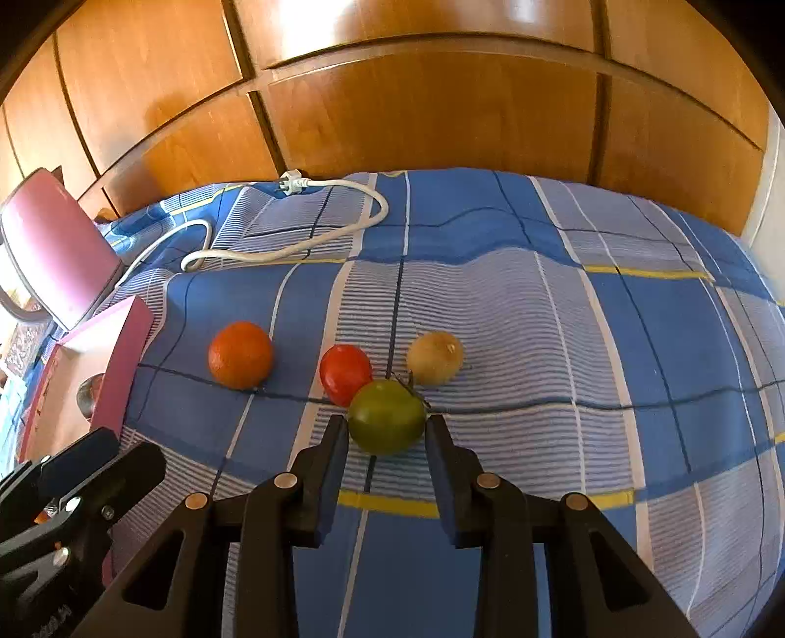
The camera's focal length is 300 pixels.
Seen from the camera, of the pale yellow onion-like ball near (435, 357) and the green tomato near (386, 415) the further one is the pale yellow onion-like ball.
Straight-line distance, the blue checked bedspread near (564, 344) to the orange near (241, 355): 17.2 cm.
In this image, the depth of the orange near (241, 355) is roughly 14.4 cm.
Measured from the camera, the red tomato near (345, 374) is 13.6 cm away.
